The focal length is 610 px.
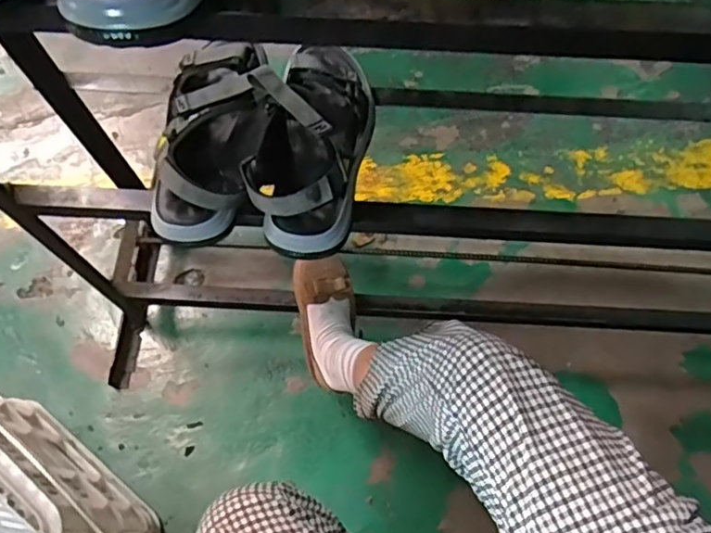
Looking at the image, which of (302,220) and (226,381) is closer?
(302,220)

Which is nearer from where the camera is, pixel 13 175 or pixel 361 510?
pixel 361 510

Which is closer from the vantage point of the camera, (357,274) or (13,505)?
(13,505)

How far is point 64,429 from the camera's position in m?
0.995

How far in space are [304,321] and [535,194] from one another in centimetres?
52.8

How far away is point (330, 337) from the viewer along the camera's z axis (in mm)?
878

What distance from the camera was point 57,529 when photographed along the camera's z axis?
0.676 meters

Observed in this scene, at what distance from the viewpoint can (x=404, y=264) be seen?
1.101 meters

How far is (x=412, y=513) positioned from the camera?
93.6 centimetres

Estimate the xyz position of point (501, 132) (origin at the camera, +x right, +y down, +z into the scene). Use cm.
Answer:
(28.8, -26.5, 120.2)

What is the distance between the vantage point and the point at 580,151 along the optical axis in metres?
1.193

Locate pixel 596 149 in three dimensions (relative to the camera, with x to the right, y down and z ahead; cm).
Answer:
(47.5, -23.0, 119.2)

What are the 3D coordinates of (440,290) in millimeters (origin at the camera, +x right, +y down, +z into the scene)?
(151, 43, 1069)

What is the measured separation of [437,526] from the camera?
928mm

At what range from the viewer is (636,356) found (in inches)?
39.62

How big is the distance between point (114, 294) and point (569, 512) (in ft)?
2.541

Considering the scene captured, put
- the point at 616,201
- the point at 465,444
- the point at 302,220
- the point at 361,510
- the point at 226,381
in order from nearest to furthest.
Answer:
1. the point at 465,444
2. the point at 302,220
3. the point at 361,510
4. the point at 226,381
5. the point at 616,201

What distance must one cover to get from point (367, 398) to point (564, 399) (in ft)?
0.921

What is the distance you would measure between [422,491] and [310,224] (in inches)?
20.97

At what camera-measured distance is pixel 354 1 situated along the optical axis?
0.415 meters

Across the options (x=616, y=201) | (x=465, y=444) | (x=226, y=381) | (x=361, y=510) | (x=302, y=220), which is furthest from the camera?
(x=616, y=201)

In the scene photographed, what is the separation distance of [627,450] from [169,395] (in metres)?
0.767

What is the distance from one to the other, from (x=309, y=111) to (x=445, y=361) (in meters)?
0.286
